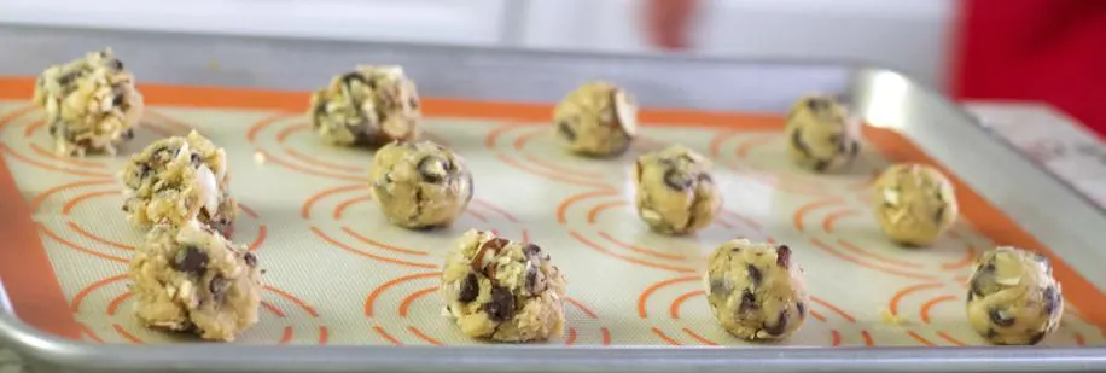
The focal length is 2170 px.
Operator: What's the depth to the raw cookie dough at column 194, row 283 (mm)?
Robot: 757
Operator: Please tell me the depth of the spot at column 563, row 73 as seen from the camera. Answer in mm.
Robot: 1058
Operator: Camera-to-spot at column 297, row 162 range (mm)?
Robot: 943
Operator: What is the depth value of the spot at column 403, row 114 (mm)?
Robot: 954
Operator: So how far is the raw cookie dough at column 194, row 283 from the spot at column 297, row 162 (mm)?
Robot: 192
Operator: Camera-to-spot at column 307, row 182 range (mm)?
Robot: 921
